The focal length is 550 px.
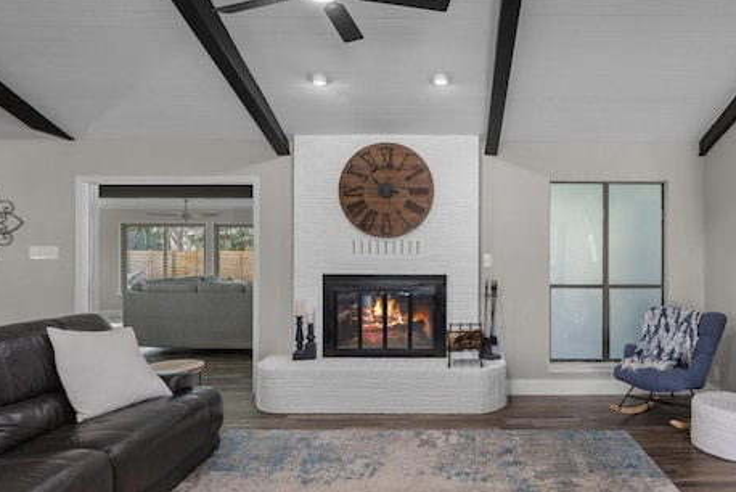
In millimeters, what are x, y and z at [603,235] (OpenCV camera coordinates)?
(2205, -98, 4962)

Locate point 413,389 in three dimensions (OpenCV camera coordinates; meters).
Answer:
(0.37, 1.13, 4.27)

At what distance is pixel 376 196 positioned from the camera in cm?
485

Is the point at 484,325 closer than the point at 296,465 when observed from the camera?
No

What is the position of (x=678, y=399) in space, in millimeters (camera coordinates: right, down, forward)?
(2639, 1301, 4465)

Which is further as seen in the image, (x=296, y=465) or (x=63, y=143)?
(x=63, y=143)

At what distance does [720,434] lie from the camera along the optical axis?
3240mm

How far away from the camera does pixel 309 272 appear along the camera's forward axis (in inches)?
193

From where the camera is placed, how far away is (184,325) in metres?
6.48

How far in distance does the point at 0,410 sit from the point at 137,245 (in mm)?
8987

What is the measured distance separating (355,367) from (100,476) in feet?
7.68

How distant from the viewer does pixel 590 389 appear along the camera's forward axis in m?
4.72

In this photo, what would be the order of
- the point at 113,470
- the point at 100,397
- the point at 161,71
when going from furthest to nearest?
the point at 161,71
the point at 100,397
the point at 113,470

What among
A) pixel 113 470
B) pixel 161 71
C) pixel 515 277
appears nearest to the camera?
pixel 113 470

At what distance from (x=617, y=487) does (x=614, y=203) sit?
2883 millimetres

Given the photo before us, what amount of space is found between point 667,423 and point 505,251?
1841 millimetres

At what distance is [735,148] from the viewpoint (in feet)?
13.5

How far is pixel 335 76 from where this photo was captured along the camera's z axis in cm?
402

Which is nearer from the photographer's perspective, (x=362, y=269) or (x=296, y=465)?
(x=296, y=465)

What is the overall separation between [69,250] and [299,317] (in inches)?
88.8

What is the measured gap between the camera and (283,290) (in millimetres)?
5036

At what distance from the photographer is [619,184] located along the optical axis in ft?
16.0

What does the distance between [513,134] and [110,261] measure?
29.0 ft
